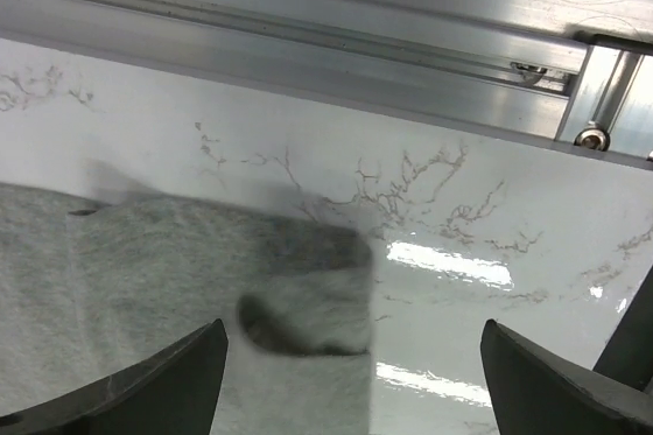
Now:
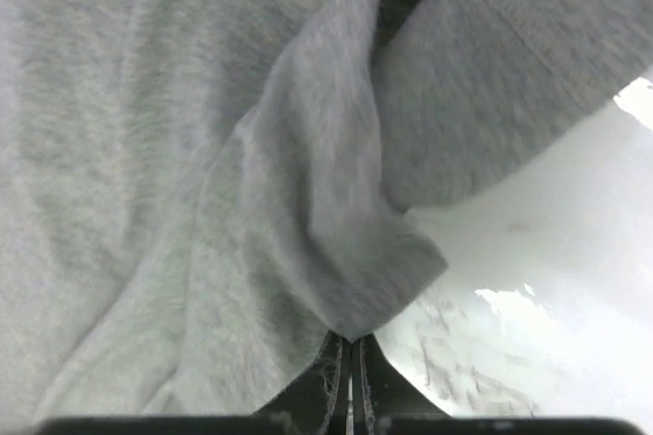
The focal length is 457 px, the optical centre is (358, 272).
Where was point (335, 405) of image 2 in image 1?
on the gripper
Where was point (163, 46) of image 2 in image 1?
[105, 334]
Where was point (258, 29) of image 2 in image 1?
[146, 314]
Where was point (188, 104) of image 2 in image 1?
[130, 355]
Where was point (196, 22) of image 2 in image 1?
[116, 320]
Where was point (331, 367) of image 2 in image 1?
on the gripper
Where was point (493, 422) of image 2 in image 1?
on the gripper
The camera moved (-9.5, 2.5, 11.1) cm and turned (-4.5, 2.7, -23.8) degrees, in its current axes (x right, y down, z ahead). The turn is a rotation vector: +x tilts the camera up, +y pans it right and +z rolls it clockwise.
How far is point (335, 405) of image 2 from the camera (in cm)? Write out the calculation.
Same point in image 1: it moves with the camera, so can't triangulate
Depth by eye ≈ 8.4 cm
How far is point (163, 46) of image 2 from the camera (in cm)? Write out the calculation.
Same point in image 1: (105, 334)
Lens distortion: small
Corrected for the turn = (105, 334) rotated by (4.5, -2.7, 23.8) degrees = (80, 185)
Parallax in y = 185 − 46 = 139 px
Pixels from centre = 185 − 272 = -87 px
Depth = (focal length × move down − pixels from centre × move ahead) ÷ parallax = (457 × 2.5 − (-87) × 11.1) ÷ 139 = (1142.5 − (-965.7)) ÷ 139 = 2108.2 ÷ 139 = 15.2 cm
